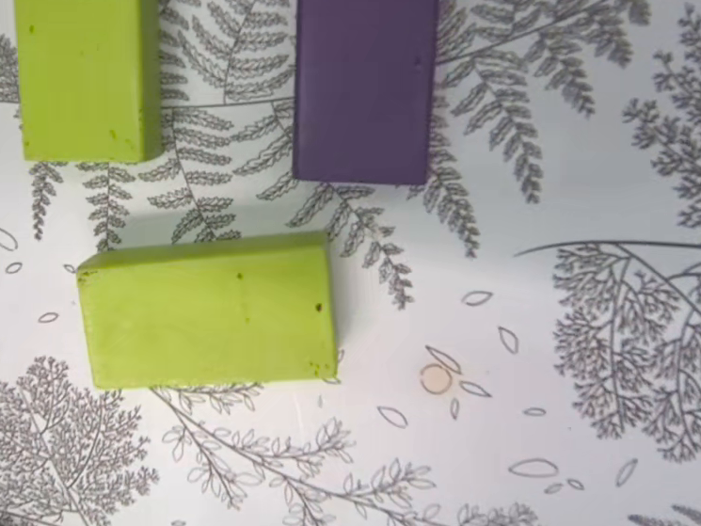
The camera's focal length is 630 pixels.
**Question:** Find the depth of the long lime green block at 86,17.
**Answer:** Depth: 127 mm.

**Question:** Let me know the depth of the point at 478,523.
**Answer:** Its depth is about 175 mm.

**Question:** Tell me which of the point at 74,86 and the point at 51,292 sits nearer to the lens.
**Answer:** That would be the point at 74,86.

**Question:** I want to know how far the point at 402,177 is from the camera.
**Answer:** Estimated at 138 mm.

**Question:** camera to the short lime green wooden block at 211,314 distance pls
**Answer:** Around 145 mm.

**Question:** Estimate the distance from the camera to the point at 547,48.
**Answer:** 146 mm or so.

